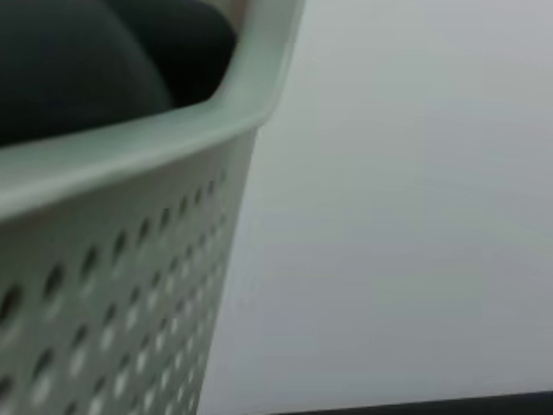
Going straight from the surface at x=371, y=95 to the surface at x=519, y=38 covers 8 cm.
Looking through the camera, the surface at x=262, y=408 is about 53 cm away.
Measured in 3D, the distance from the surface at x=262, y=408 to the surface at x=317, y=197 is 11 cm.
From the lens, the surface at x=519, y=38 is about 52 cm away.
By my estimate, the surface at x=424, y=217 is 53 cm from the camera.
The estimated depth of the surface at x=333, y=345 from the camera is 53 cm.
The surface at x=479, y=402 and the surface at x=333, y=345 sit about 10 cm from each other.
The surface at x=317, y=197 is at a depth of 50 cm.
